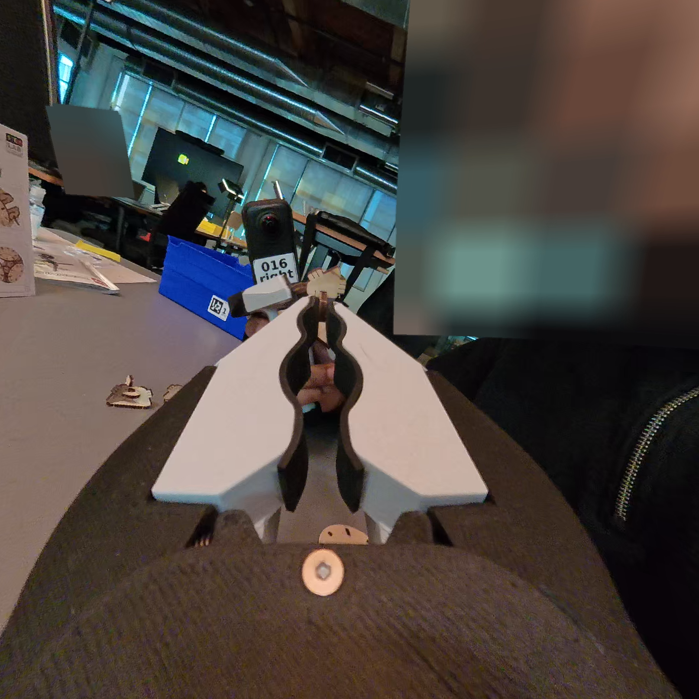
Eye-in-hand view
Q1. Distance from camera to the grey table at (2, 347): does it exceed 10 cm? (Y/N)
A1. Y

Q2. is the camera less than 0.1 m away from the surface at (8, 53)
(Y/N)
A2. N

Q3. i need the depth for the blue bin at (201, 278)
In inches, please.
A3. 22.3 in

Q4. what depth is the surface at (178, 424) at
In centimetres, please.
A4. 7.7 cm

